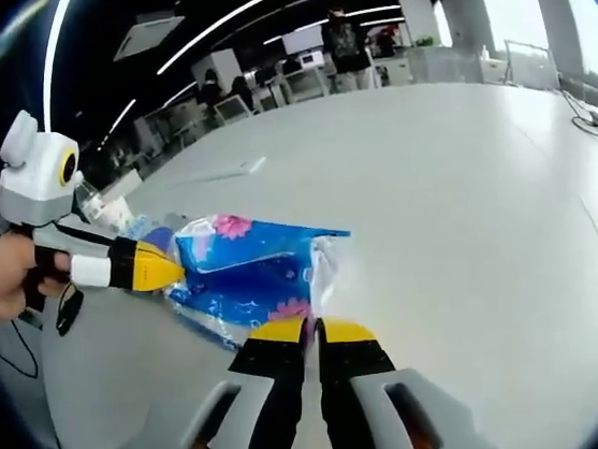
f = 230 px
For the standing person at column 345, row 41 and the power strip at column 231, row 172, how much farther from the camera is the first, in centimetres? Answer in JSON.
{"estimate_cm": 137}
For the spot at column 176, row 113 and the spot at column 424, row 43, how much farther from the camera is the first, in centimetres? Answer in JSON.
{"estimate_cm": 223}
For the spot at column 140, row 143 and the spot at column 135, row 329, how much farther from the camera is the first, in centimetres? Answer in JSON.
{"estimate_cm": 377}
